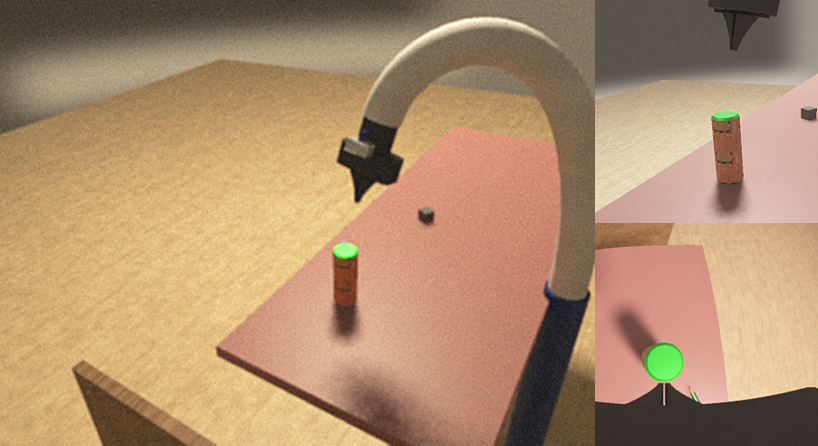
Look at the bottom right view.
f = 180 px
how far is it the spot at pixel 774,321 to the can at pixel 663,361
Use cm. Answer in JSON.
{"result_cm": 159.0}
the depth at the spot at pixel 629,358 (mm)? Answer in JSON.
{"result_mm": 331}
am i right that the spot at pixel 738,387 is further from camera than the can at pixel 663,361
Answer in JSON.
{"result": true}
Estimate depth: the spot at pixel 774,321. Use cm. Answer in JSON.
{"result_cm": 164.3}
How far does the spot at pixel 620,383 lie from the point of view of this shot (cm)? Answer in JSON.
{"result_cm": 31.9}
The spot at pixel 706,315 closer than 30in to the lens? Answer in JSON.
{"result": true}
